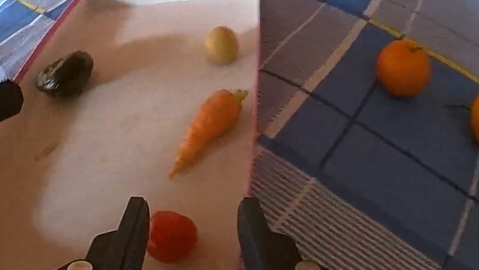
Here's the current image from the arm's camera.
Which piece, left or right, would the dark avocado land in if the picture were sliced top to bottom at a point between the small yellow fruit at column 221, row 45 and the dark avocado?
A. right
B. left
=> B
If the image were displayed upside down on a monitor, which of the red tomato at column 171, row 236 or the dark avocado would a viewer see further up the screen?
A. the dark avocado
B. the red tomato
=> B
For an observer opposite the camera and looking at it, does the red tomato at column 171, row 236 appear to the right of the dark avocado?
A. no
B. yes
=> A
Should the photographer's focus distance for the red tomato at column 171, row 236 be set farther or nearer compared with that for the small yellow fruit at column 221, row 45?
A. farther
B. nearer
=> B
